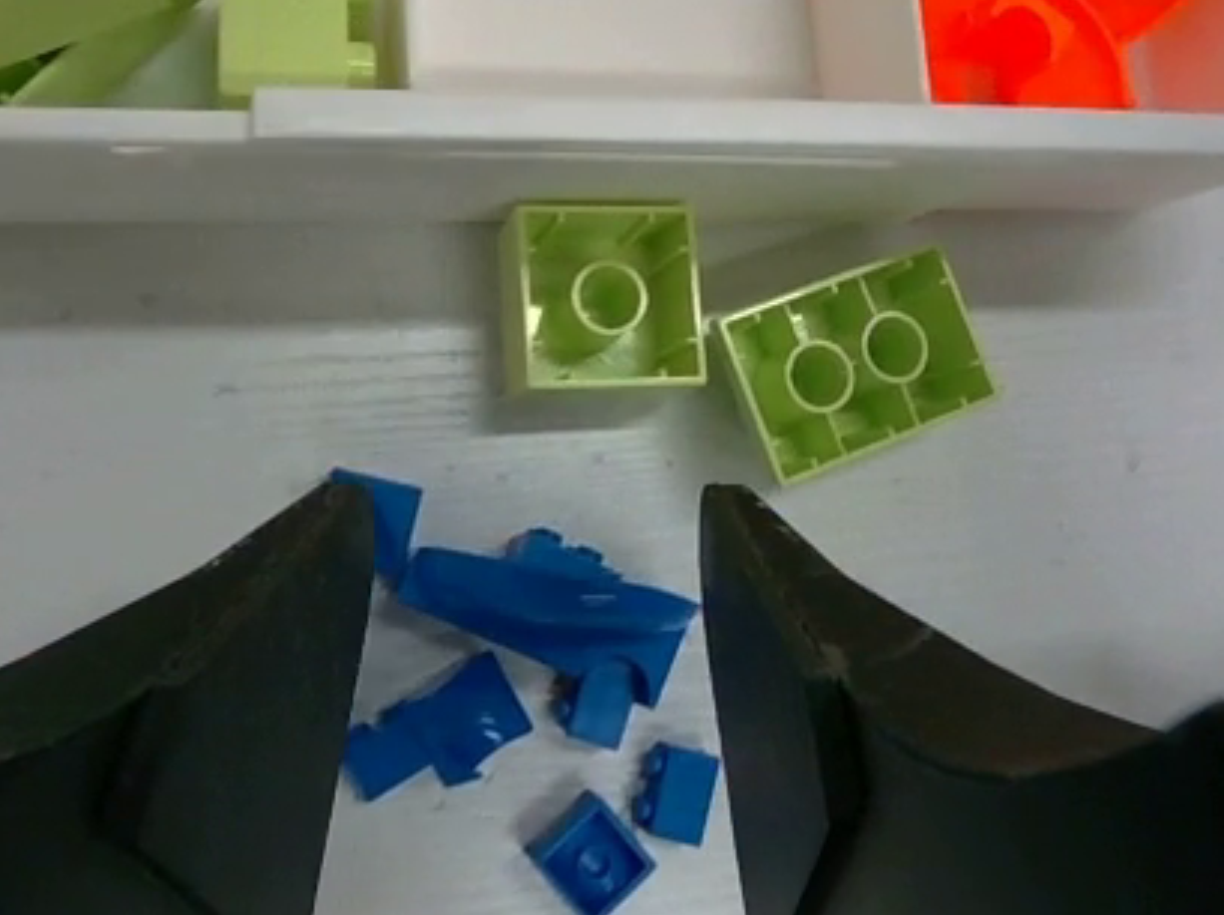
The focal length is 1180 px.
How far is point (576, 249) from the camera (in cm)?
20.5
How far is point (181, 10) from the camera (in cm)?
19.4
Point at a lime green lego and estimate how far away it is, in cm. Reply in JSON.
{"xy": [866, 357], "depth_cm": 20.7}
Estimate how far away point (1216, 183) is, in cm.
21.5
